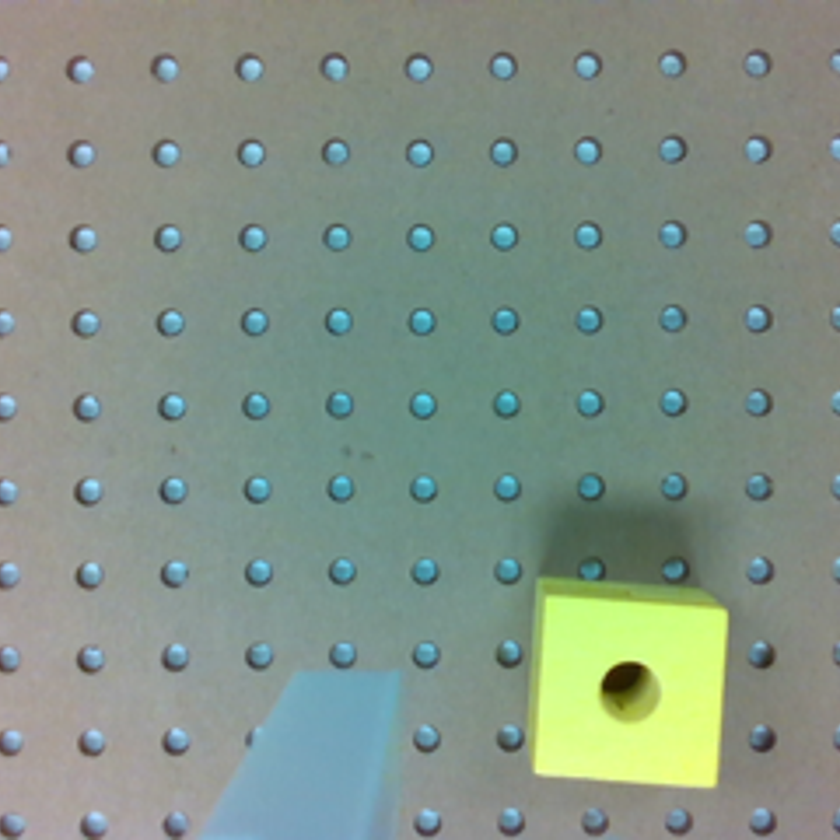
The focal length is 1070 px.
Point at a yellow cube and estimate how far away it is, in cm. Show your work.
Location: (628, 656)
Endpoints: (620, 778), (634, 586)
Span in the image = √((634 - 620)² + (778 - 586)²) = 193 px
Real span ≈ 5.2 cm
Depth = focal length · real span / span in the image = 1070 · 5.2 / 193 = 28.8 cm
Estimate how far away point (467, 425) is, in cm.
32.4
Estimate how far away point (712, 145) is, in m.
0.323
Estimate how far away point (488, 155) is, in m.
0.323
